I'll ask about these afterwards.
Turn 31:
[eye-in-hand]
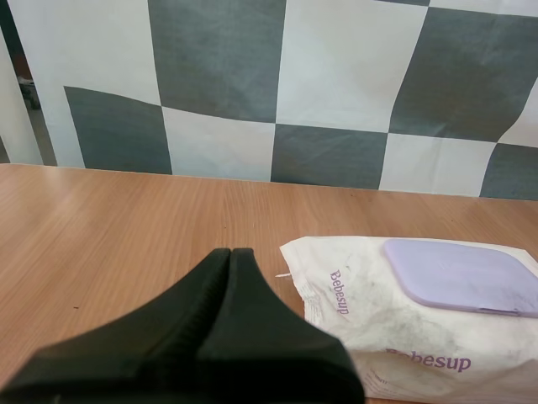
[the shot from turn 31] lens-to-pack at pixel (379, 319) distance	8 inches
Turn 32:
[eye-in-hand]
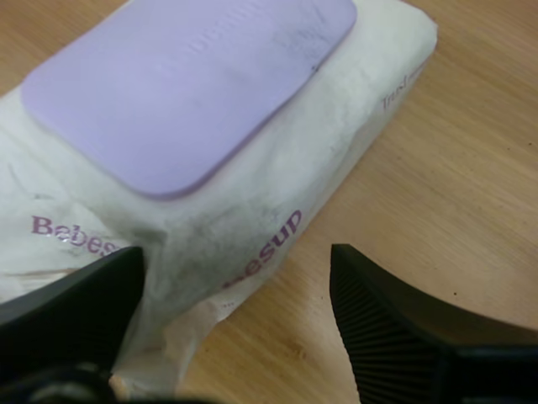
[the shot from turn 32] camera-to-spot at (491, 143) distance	8 inches
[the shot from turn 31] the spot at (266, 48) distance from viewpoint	16 inches
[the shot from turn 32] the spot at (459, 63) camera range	9 inches
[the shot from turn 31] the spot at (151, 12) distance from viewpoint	15 inches
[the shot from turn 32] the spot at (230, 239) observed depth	4 inches
